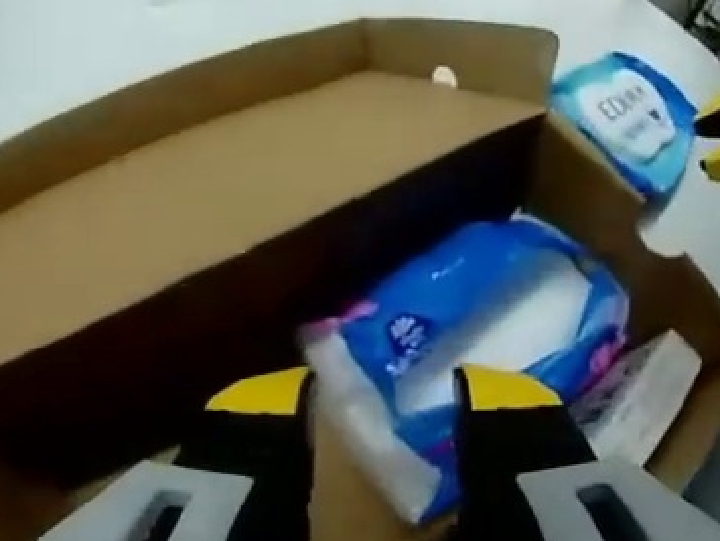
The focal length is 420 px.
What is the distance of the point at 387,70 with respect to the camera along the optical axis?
0.26 m

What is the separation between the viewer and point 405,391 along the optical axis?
0.473ft

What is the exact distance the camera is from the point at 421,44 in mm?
223

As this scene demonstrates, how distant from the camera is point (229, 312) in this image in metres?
0.14

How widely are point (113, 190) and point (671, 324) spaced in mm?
272

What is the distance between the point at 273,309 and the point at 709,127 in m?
0.19

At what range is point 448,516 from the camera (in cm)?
15.9

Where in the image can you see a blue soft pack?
(480, 318)

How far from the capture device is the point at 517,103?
175mm

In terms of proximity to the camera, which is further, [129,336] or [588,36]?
[588,36]

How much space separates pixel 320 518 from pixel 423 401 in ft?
0.25

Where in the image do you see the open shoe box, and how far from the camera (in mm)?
(36, 259), 136 mm

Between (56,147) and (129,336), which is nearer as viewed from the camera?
(129,336)

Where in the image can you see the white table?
(95, 32)

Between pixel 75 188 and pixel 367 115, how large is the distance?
0.17m

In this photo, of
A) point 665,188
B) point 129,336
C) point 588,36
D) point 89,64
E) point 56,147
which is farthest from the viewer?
point 588,36

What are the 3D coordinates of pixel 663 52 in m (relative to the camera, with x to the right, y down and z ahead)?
(0.410, -0.270, 0.389)

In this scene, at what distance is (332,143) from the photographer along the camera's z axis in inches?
6.81

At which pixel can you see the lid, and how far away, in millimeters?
[194, 210], 146 millimeters

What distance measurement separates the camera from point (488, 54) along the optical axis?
0.617ft

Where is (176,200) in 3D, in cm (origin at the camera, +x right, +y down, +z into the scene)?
(-7.5, -2.5, 15.6)
